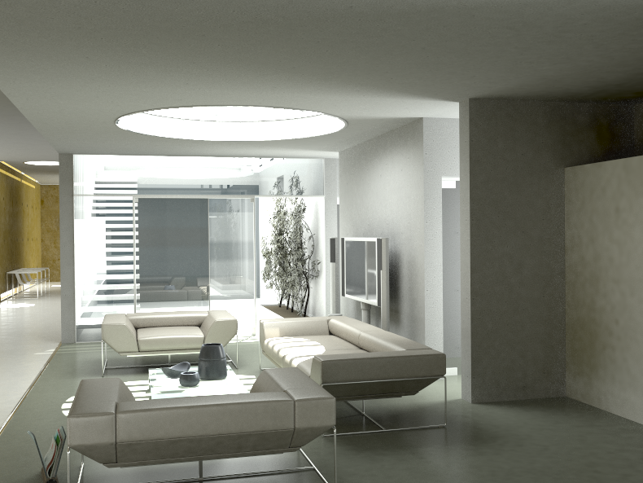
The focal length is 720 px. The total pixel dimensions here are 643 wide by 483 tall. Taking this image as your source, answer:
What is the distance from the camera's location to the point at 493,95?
6264 millimetres

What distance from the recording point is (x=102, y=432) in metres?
3.84

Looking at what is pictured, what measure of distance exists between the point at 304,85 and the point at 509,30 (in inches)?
77.4

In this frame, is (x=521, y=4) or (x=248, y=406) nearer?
(x=521, y=4)

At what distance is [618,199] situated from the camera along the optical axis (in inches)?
232

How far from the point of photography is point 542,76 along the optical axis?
553cm

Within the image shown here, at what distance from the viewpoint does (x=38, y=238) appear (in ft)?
78.0

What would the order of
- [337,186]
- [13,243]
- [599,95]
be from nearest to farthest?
1. [599,95]
2. [337,186]
3. [13,243]

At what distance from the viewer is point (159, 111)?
27.7 ft

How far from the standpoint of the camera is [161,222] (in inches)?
417

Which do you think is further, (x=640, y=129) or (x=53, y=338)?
(x=53, y=338)

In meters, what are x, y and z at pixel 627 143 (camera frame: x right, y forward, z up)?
(2.88, 6.79, 0.92)

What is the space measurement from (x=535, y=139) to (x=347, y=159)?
151 inches

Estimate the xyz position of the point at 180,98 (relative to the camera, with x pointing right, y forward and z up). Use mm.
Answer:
(-1218, 6228, 1235)

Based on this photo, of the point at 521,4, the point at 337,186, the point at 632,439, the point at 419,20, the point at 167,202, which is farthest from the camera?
the point at 337,186

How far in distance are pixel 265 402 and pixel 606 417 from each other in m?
3.24

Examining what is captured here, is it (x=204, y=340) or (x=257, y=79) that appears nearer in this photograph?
(x=257, y=79)

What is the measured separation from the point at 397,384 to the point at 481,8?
9.67 feet

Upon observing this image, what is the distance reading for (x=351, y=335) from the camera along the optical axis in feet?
23.4

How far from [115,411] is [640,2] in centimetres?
352

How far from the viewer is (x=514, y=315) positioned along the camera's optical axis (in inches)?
256

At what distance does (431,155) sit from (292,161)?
404cm

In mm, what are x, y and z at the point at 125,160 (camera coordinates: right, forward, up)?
(-2845, 10495, 1183)
